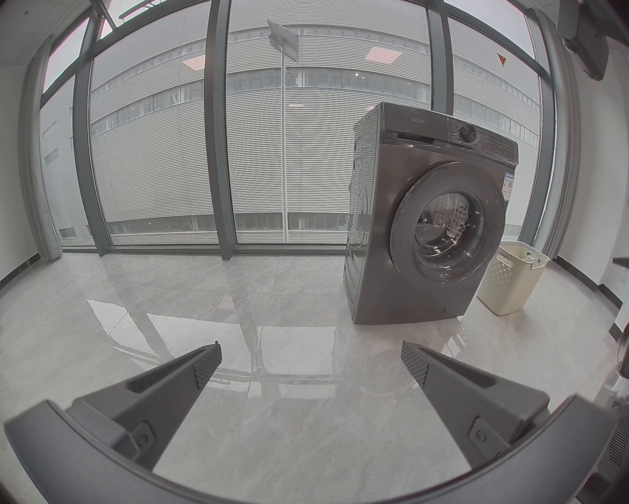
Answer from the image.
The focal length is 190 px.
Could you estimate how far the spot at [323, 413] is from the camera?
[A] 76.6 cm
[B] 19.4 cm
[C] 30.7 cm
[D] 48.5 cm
[D] 48.5 cm
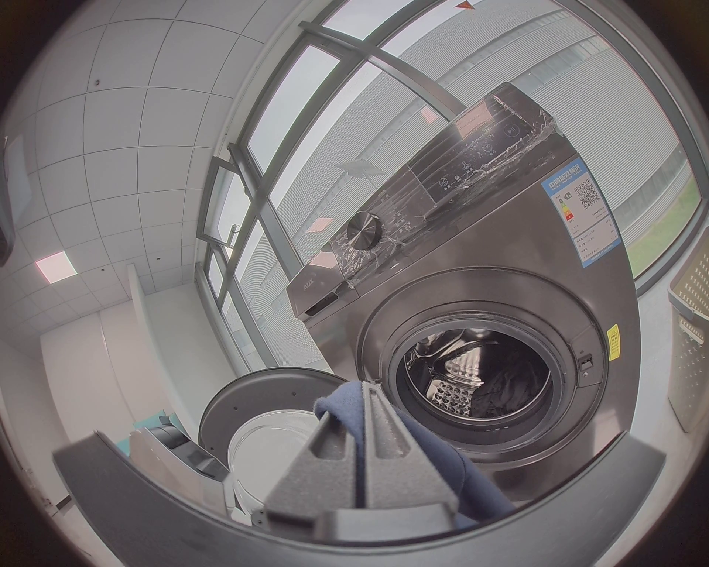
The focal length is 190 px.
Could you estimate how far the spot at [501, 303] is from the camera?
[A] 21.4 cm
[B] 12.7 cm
[A] 21.4 cm
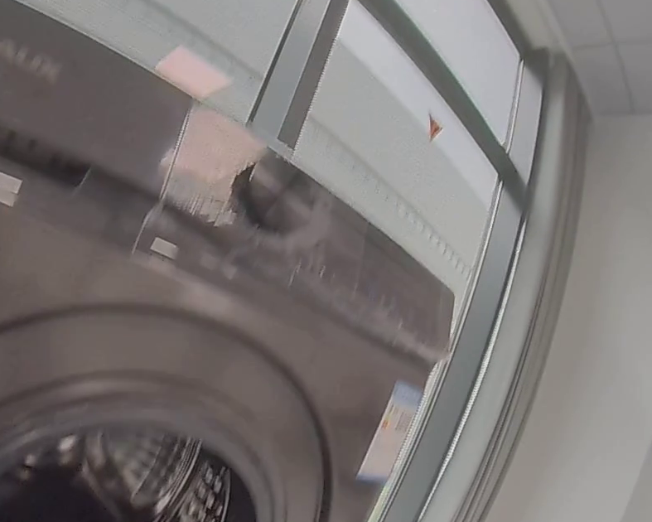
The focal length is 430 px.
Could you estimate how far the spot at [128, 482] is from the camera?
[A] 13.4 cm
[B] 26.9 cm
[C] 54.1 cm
[C] 54.1 cm
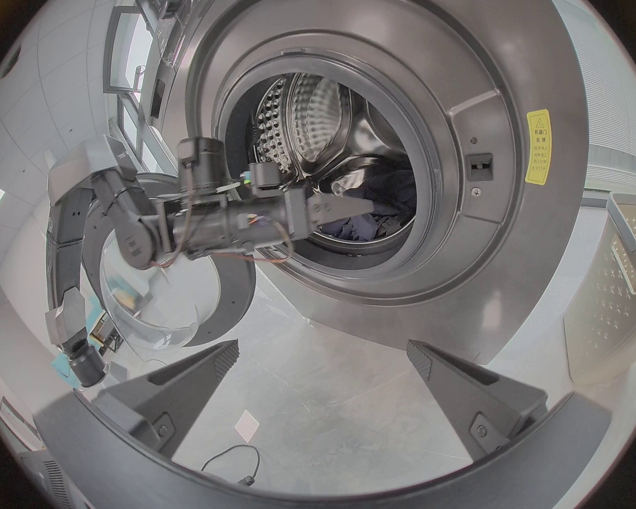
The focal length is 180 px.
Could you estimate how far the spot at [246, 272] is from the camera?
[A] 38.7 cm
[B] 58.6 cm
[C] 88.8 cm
[A] 38.7 cm
